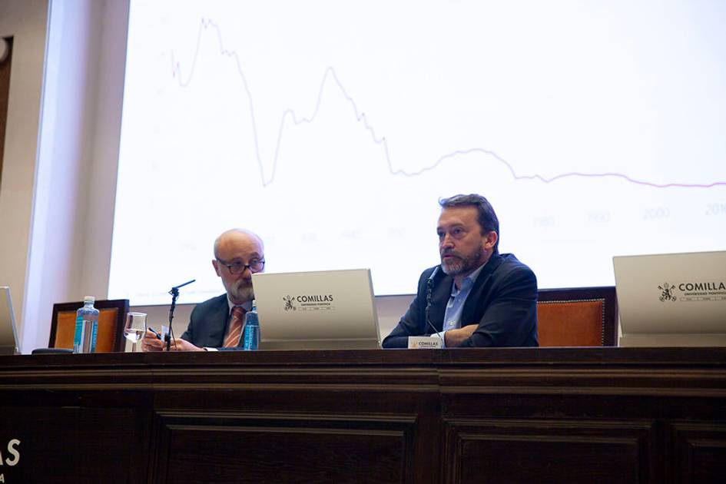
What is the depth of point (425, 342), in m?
2.139
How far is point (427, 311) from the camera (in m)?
2.729
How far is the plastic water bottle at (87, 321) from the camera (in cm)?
299.0
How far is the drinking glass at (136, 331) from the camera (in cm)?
249.8
